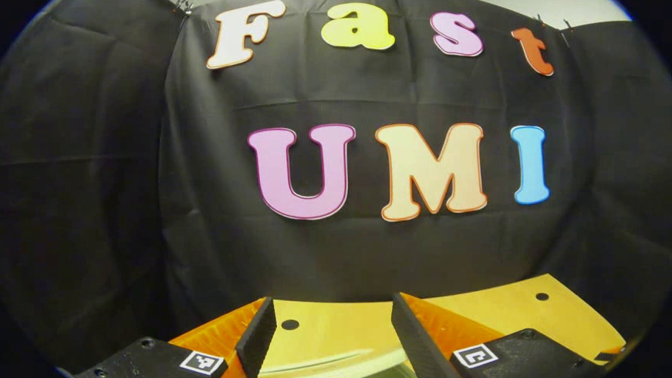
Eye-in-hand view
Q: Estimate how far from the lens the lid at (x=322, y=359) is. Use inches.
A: approx. 17.6 in
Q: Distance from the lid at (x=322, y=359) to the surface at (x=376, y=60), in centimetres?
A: approx. 92.4 cm
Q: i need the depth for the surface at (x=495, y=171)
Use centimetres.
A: approx. 63.2 cm
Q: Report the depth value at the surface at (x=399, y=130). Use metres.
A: approx. 0.642 m
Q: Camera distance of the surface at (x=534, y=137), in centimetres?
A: approx. 58.5 cm
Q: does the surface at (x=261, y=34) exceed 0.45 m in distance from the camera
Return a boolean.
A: true
